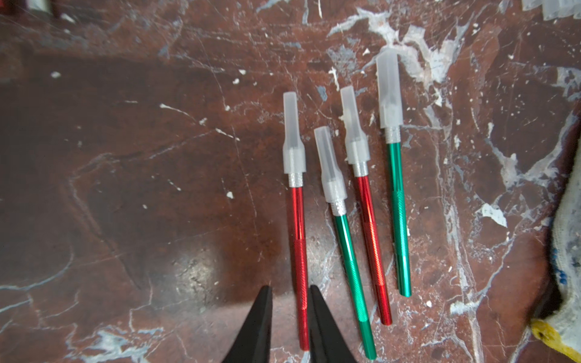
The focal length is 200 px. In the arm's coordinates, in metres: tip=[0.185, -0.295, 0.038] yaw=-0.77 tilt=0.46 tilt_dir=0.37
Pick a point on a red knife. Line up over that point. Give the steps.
Red knife: at (298, 251)
Spot straight below the gripper: (279, 266)
Gap right in the picture ≈ 0.010 m
Gap up in the picture ≈ 0.010 m
Picture right, in the arm's axes = (cos(yaw), sin(yaw)) = (cos(-0.77), sin(-0.77)) = (0.718, -0.696)
Picture up, in the arm's axes = (-sin(yaw), cos(yaw)) = (0.696, 0.718)
Move = gap right × picture right + gap up × picture up = 0.010 × (0.718, -0.696) + 0.010 × (0.696, 0.718) = (0.014, 0.000) m
Target = tip + move = (0.185, -0.295) + (0.014, 0.000) = (0.199, -0.295) m
Distance to move = √(0.014² + 0.000²) = 0.014 m
Already lined up (within 0.02 m)? 0.014 < 0.02, so yes
